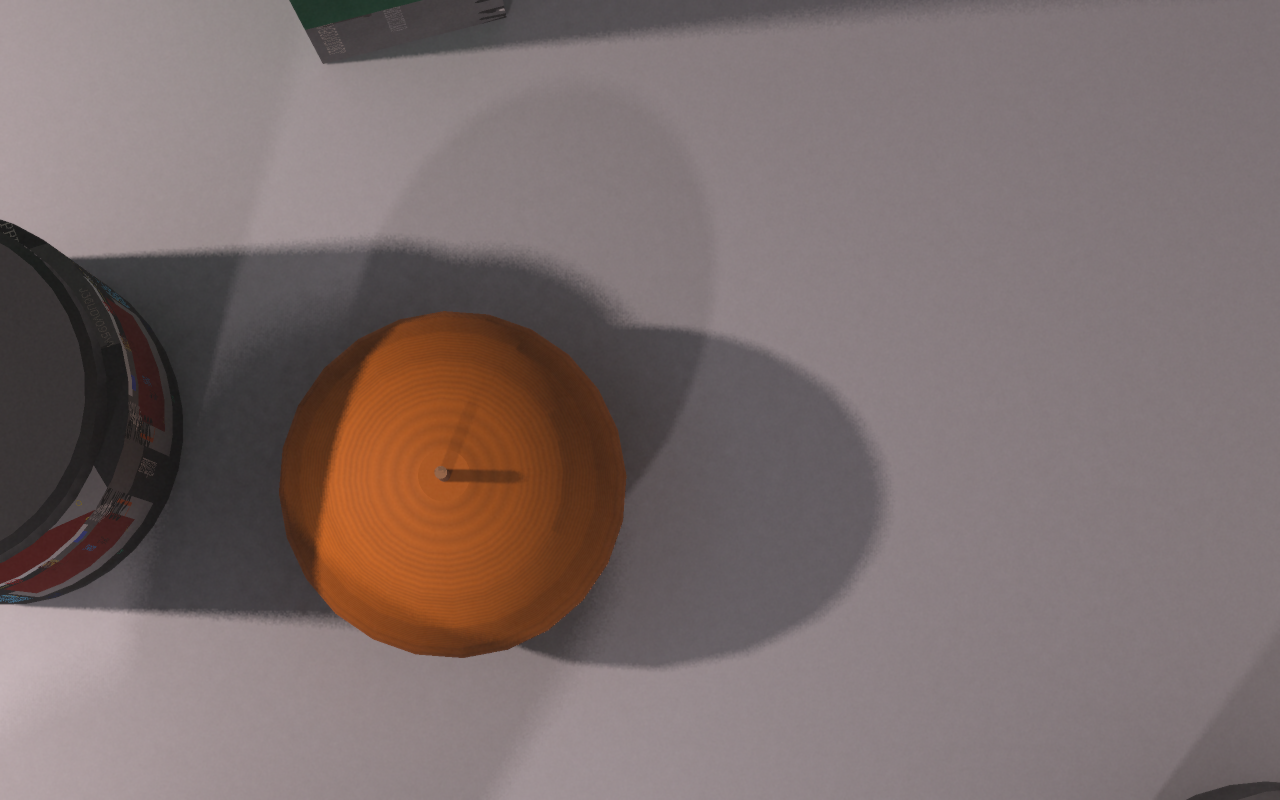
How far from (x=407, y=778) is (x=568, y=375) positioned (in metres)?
0.102

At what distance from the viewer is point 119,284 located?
27.66 inches

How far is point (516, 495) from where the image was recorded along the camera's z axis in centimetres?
63.4

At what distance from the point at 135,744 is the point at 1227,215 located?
0.265 metres

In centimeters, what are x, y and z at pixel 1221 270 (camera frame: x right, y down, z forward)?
(12.7, -2.8, 70.3)

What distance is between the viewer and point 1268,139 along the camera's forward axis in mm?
705

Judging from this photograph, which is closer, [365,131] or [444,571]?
[444,571]

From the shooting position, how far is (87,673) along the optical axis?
2.282 feet

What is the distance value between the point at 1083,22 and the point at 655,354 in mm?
120

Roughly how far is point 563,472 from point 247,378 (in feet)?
0.313

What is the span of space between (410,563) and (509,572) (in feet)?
0.065

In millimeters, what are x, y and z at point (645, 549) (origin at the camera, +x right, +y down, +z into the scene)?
(1, 33, 698)

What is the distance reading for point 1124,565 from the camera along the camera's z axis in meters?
0.697

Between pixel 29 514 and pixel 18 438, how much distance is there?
0.014m

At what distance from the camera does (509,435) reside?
635 millimetres

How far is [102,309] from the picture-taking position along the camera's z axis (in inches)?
24.45

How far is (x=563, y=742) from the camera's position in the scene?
694mm

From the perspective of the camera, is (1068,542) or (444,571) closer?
(444,571)

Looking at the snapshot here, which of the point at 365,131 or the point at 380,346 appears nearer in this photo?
the point at 380,346

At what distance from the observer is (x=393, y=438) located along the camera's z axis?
2.083 feet

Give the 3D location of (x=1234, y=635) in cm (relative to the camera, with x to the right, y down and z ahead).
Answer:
(12.9, 5.1, 69.6)
